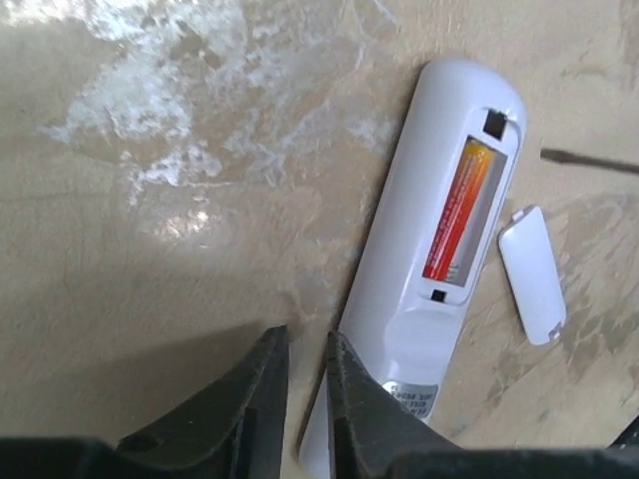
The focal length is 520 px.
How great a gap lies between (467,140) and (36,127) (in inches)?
4.43

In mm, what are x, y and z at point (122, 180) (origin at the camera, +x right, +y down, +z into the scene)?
(-46, -14, 123)

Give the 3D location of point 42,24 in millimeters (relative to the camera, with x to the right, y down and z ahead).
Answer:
(-57, -44, 108)

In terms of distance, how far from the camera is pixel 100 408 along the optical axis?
0.431ft

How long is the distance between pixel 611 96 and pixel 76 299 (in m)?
0.230

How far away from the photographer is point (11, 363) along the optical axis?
11.8 centimetres

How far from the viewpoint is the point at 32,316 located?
11.8cm

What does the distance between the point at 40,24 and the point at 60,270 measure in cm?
5.2

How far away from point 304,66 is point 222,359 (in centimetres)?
8.5

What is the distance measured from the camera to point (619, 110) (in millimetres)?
236

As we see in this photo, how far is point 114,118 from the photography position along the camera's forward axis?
0.392 feet

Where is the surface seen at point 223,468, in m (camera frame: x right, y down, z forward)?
(-0.012, 0.028, 0.062)

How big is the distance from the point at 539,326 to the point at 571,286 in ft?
0.123

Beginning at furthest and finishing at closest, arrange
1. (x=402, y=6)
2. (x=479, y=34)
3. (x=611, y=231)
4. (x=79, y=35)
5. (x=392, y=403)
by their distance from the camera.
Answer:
(x=611, y=231)
(x=479, y=34)
(x=402, y=6)
(x=79, y=35)
(x=392, y=403)

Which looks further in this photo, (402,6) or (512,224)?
(512,224)

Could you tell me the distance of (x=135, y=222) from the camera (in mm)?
127

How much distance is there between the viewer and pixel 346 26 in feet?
0.483

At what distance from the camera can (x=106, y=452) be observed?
0.036 metres

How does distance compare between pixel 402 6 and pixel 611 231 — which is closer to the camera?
pixel 402 6

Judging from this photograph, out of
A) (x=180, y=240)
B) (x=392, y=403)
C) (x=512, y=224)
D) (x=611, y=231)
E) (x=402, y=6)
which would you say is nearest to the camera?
(x=392, y=403)

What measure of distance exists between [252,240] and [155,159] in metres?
0.034

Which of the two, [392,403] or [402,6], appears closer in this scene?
[392,403]

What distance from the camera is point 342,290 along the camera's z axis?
0.167 meters
